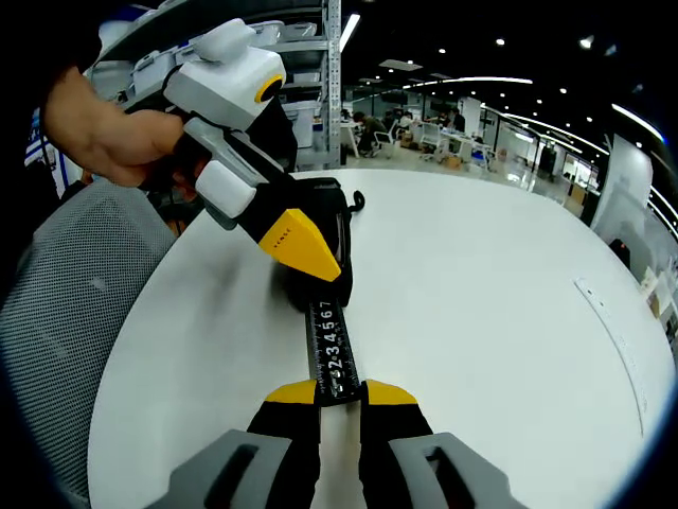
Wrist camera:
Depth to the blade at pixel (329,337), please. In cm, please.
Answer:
About 13.5 cm.
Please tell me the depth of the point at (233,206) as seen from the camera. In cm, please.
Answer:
About 11.2 cm.
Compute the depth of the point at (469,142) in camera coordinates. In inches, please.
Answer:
About 136.4 in.
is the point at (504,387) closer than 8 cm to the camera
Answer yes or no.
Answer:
No.
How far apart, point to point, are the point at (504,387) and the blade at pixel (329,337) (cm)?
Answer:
About 13.5 cm.
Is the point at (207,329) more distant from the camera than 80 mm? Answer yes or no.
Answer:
Yes.
